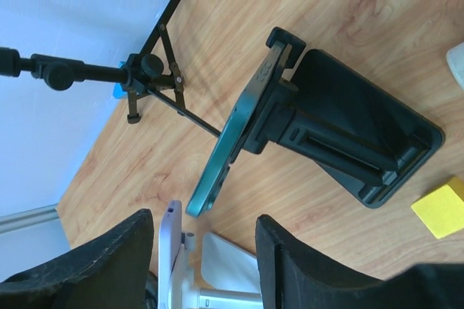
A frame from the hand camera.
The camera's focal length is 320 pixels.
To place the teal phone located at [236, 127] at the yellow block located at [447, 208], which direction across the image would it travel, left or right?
Right

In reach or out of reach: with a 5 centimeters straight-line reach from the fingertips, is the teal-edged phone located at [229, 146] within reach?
Yes

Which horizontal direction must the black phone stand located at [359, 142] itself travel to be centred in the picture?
Left

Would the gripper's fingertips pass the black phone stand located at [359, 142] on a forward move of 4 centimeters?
No

